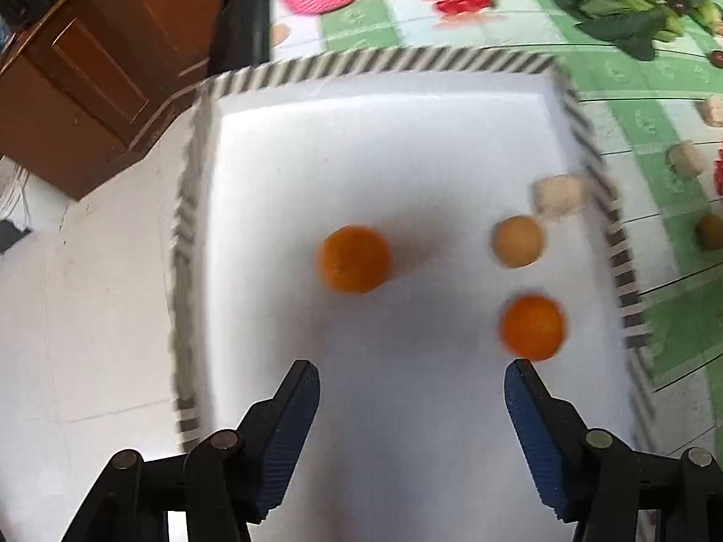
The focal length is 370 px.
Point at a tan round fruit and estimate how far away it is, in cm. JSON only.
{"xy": [517, 241], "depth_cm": 17.4}
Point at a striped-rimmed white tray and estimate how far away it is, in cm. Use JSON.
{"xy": [573, 118], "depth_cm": 19.2}
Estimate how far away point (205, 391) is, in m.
0.158
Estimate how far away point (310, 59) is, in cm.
17.9
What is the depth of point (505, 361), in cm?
18.0
